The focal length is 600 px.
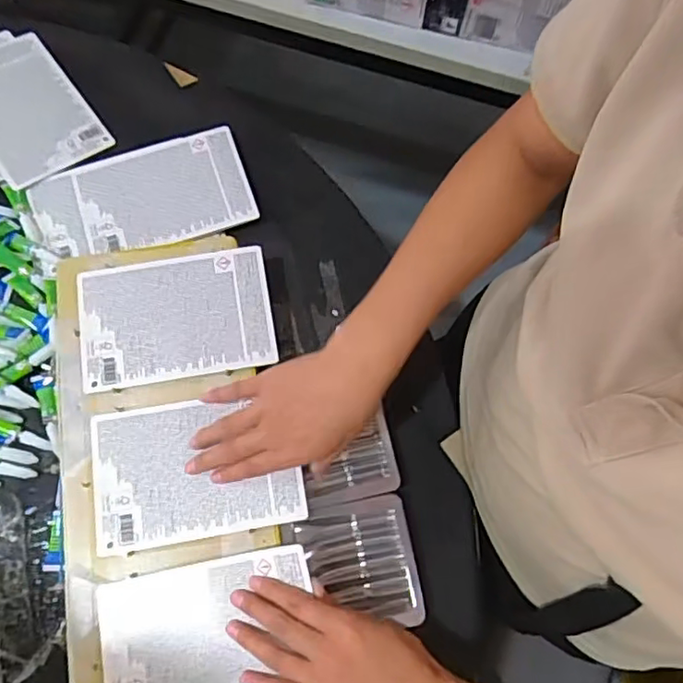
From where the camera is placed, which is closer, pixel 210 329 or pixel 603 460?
pixel 603 460

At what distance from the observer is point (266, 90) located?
1541mm

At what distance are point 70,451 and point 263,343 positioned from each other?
0.604ft

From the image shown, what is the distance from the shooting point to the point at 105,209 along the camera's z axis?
606 millimetres

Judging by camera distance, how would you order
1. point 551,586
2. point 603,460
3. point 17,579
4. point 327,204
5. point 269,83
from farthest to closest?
1. point 269,83
2. point 327,204
3. point 17,579
4. point 551,586
5. point 603,460

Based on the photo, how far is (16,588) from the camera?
0.505 metres

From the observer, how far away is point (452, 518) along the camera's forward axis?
54.6cm

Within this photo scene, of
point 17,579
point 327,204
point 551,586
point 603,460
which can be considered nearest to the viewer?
point 603,460

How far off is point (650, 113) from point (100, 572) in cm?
47.8

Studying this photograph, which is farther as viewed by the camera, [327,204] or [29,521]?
[327,204]

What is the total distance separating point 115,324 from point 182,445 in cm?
12.5

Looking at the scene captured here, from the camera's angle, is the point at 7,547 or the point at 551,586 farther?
the point at 7,547

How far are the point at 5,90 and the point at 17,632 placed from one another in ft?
1.746

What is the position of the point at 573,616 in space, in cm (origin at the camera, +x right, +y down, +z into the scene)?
(17.5, 20.7, 45.5)

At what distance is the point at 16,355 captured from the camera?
21.84 inches

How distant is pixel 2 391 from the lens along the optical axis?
0.544 meters

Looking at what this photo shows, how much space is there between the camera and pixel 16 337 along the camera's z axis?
21.95 inches

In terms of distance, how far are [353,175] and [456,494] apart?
42.26 inches

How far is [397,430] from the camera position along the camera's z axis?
1.836 feet

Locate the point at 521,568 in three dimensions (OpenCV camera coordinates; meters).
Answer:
(0.148, 0.185, 0.494)

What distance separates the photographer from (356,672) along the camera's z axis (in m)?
0.418

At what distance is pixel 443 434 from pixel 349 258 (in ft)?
0.659

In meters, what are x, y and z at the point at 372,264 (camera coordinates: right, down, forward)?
(0.032, -0.080, 0.623)
